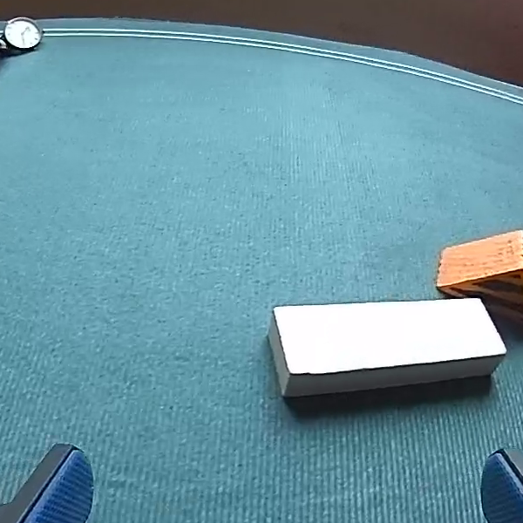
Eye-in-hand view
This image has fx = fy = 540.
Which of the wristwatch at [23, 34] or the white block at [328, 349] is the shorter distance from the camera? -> white block
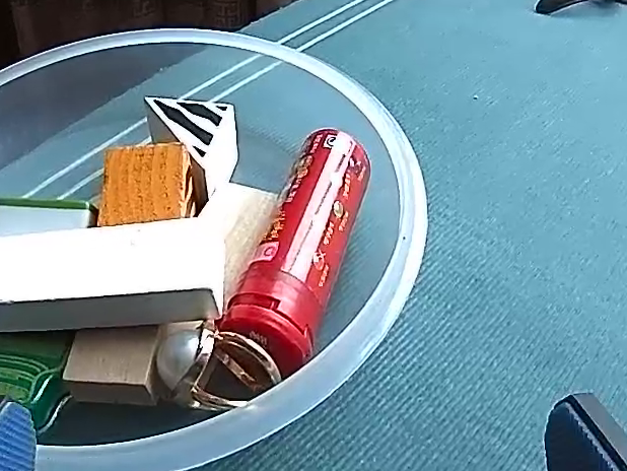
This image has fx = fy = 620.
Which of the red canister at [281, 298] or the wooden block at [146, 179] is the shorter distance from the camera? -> red canister
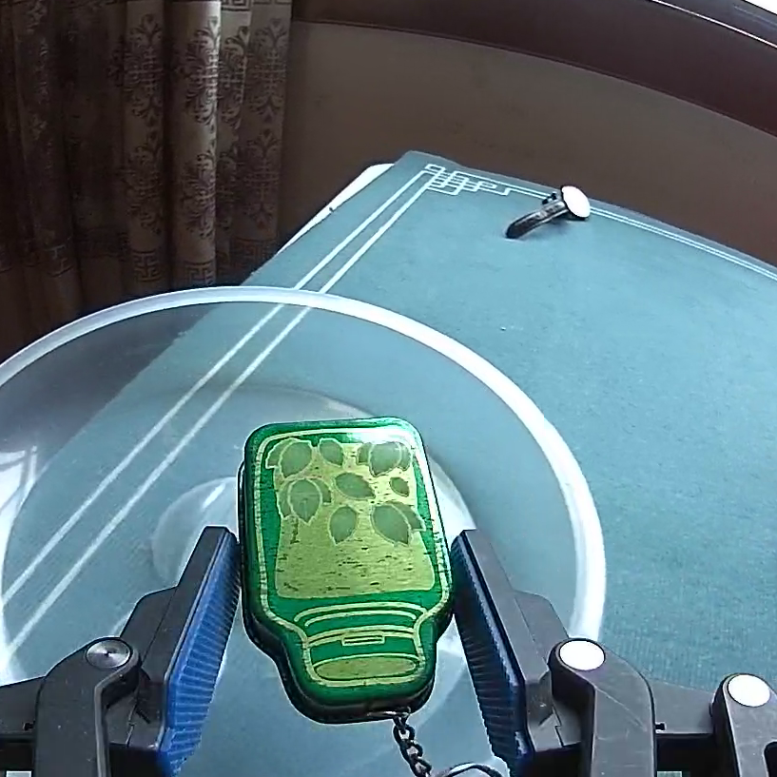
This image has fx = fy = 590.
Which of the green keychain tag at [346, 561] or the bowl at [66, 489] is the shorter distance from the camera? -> green keychain tag
